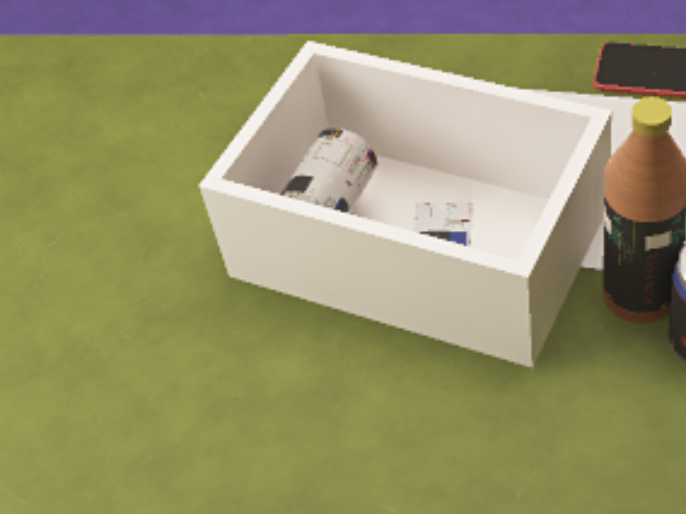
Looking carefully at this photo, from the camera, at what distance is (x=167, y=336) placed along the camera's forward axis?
3.746 feet

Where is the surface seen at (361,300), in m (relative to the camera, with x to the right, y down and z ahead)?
(0.016, 0.038, 1.102)

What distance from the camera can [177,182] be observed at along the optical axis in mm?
1271

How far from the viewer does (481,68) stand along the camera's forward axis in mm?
1320

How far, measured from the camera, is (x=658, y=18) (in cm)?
245.4

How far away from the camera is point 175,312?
3.803 feet

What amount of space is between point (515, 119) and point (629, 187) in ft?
0.612

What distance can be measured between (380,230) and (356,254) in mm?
41

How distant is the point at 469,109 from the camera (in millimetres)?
1139

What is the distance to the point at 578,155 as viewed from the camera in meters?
1.046

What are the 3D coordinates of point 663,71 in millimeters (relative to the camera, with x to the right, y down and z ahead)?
(327, -190, 1267)

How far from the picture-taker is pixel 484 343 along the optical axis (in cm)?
106.4
